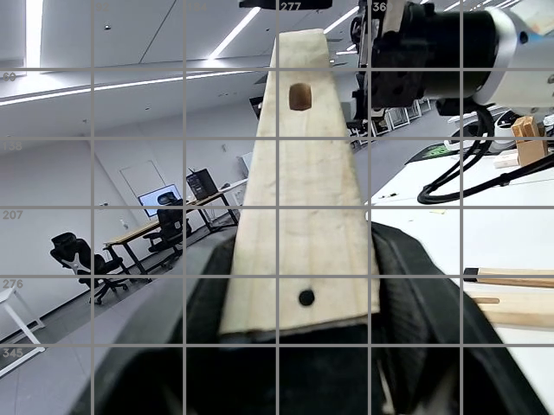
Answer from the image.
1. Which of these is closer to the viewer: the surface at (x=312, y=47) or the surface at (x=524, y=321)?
The surface at (x=312, y=47)
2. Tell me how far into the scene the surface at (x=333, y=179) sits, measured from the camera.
8.9 cm
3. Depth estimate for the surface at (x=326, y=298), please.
6.6 cm
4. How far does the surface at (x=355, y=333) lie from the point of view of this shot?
6.3 cm
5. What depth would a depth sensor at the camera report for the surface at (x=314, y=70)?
11.3 cm
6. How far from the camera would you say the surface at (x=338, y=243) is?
7.5 cm
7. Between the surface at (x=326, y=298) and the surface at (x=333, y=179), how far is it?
4.1 cm
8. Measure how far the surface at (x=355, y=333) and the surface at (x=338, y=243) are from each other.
2.4 cm
